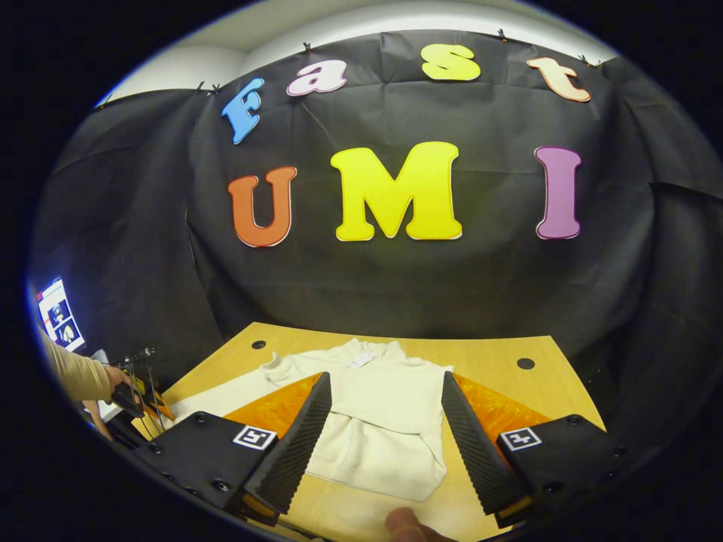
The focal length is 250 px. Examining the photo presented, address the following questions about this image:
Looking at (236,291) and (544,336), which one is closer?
(544,336)

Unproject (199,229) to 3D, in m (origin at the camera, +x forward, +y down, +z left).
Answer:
(0.909, -0.214, 0.745)

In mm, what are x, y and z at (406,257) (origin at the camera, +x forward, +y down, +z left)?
(692, -46, -129)

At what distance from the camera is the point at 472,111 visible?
50.2 cm

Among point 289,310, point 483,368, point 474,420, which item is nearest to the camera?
point 474,420

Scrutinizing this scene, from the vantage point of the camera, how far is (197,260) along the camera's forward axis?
93.0 centimetres

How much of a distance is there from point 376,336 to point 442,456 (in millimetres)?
535

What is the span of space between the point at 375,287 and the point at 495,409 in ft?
2.183

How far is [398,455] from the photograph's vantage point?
0.322 m

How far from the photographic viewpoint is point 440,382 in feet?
1.700

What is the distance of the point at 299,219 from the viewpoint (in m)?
0.759

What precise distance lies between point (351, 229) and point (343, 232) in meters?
0.029

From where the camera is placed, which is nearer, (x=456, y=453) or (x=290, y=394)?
(x=290, y=394)

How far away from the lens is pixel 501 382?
0.481 metres

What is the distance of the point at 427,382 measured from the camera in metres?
0.528

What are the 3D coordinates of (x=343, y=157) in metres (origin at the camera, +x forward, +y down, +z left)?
(0.651, -0.383, 0.061)

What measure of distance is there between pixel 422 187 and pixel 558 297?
22.72 inches

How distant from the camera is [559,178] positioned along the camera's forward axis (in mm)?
459

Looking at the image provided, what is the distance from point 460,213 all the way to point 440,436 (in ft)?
2.030

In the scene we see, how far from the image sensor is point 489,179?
0.547m

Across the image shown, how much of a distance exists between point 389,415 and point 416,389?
0.109m

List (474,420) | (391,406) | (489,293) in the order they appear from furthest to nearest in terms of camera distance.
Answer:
(489,293) > (391,406) > (474,420)

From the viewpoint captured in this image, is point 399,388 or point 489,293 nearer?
point 399,388
